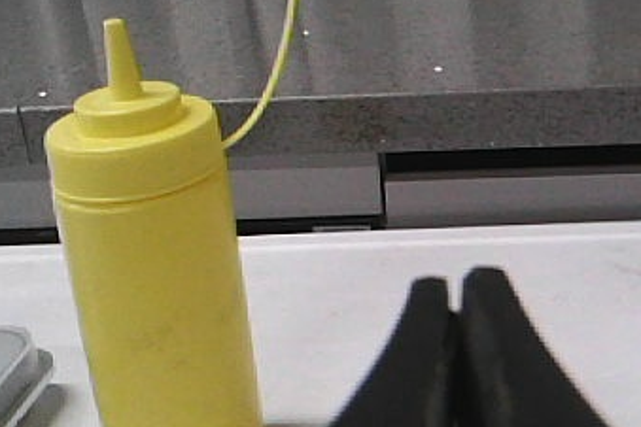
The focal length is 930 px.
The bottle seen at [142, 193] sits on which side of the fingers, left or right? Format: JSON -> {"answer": "left"}
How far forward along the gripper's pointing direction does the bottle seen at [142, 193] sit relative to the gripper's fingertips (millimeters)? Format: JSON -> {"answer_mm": 199}
